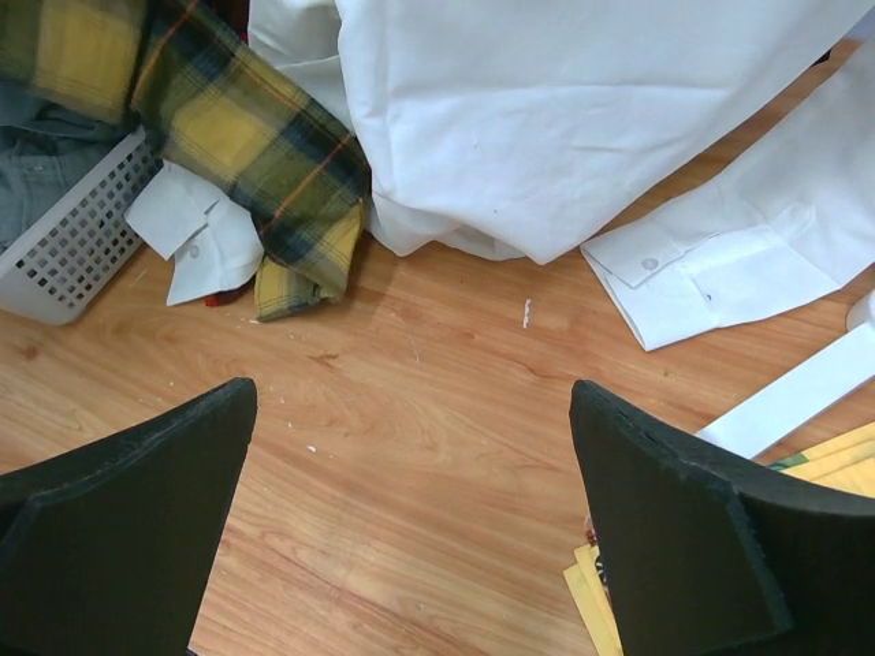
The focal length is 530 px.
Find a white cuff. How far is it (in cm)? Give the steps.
Location: (711, 274)
Endpoints: (734, 159), (830, 293)
Apparent size = √((830 − 734)² + (293 − 159)²) = 165 px
Real size ≈ 13.4 cm
Depth = focal length × real size ÷ apparent size = 530 × 13.4 ÷ 165 = 43.0 cm
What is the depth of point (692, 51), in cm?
28.2
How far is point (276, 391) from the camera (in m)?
0.40
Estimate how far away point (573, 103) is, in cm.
29.7
